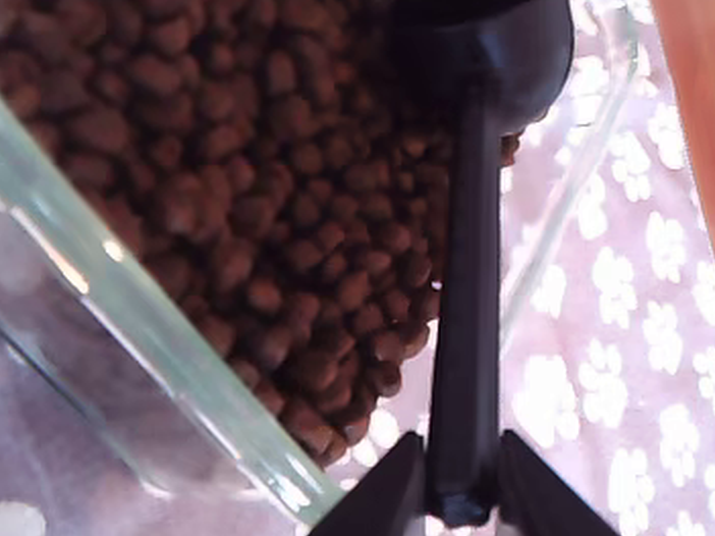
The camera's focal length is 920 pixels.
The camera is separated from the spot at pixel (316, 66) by 0.195 meters.
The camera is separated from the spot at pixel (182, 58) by 0.171 meters.
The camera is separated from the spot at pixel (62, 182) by 0.128 meters.
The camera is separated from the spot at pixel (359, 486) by 0.112 meters.
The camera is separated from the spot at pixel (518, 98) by 0.198 meters.
